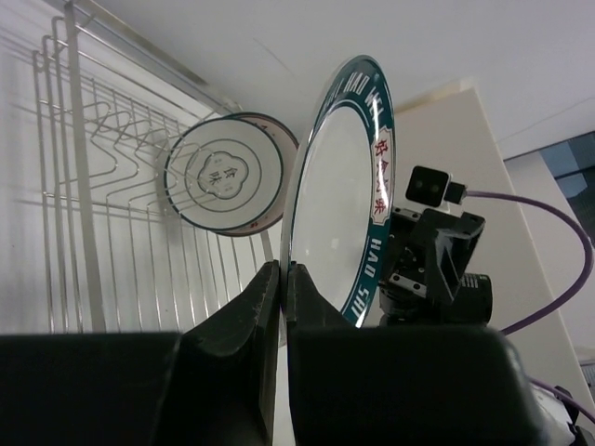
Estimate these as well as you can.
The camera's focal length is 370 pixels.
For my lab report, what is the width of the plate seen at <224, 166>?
Around 17.9 cm across.
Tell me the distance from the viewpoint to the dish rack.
I'd estimate 46.0 cm.
